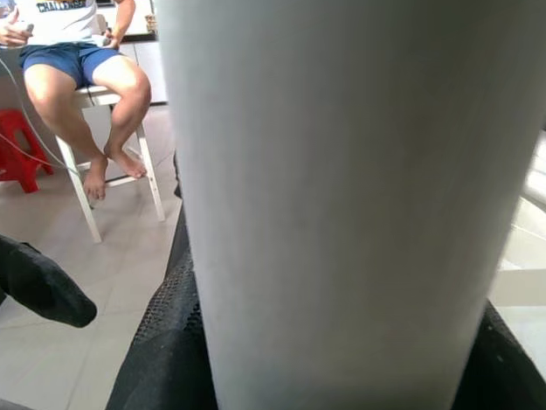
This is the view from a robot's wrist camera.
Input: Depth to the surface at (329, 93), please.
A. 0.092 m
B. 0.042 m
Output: B.
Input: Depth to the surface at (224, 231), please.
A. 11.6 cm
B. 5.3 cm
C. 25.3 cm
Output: B.
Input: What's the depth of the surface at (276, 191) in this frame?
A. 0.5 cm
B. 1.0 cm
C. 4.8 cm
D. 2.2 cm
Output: C.
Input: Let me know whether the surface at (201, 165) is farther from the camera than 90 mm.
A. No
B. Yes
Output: A.
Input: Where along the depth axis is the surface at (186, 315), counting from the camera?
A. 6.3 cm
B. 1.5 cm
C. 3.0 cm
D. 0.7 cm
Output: A.
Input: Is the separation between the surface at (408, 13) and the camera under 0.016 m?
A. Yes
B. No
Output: B.
